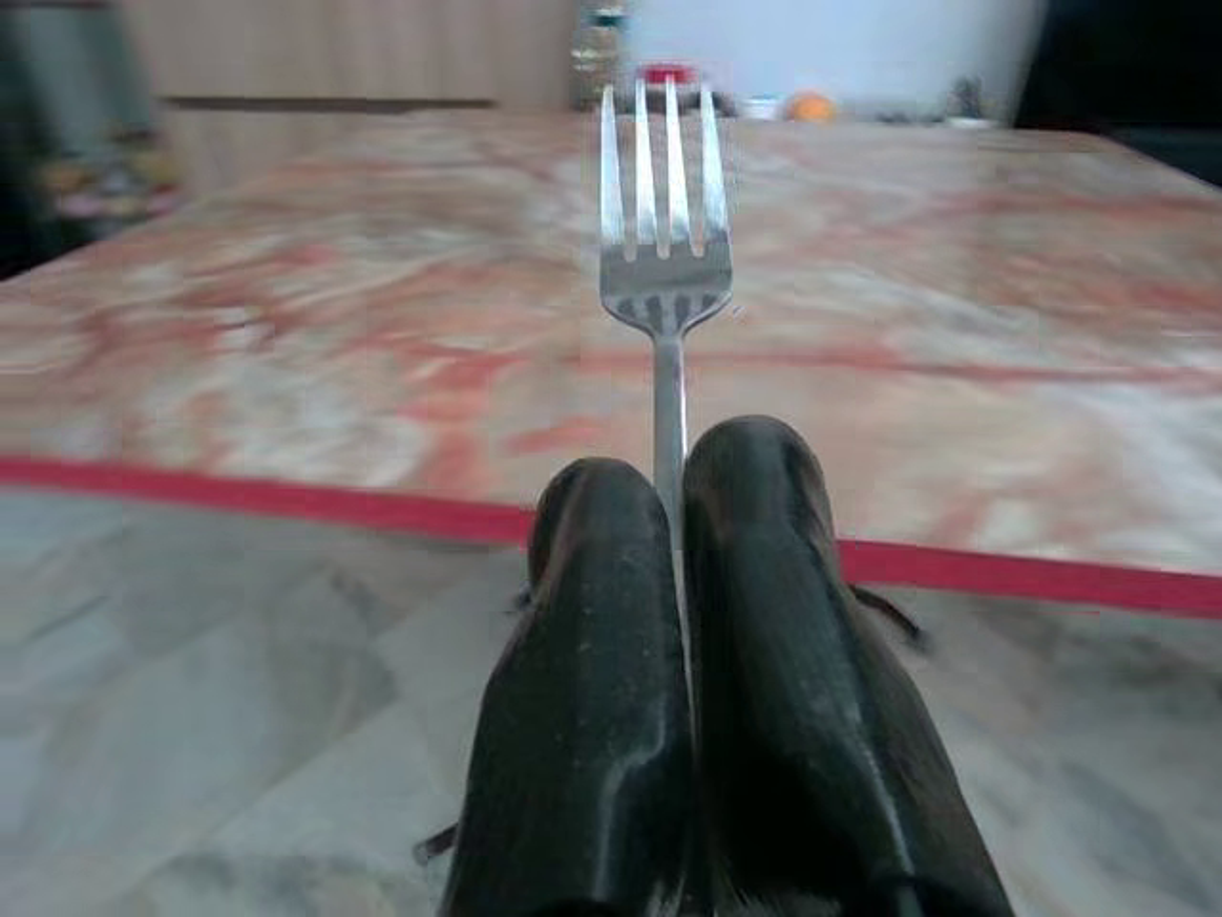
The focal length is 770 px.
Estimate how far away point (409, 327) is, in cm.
42.8
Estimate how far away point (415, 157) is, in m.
0.840
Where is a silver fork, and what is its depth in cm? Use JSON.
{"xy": [659, 291], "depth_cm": 13.4}
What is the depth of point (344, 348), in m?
0.406
